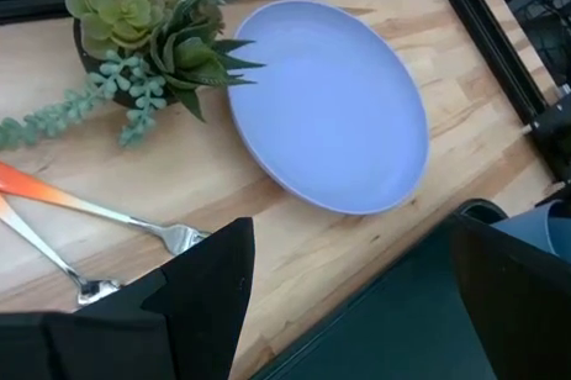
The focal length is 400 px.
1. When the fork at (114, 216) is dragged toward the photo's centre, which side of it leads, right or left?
Right.
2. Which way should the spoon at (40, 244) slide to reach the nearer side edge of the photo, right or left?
Left.
